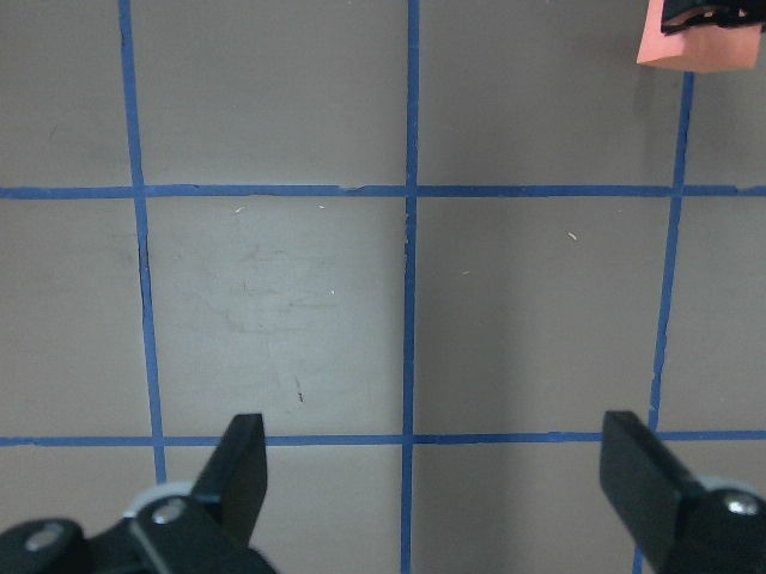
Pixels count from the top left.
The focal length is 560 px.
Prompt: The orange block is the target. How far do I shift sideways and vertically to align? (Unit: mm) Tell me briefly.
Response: Roughly 217mm to the right and 159mm up.

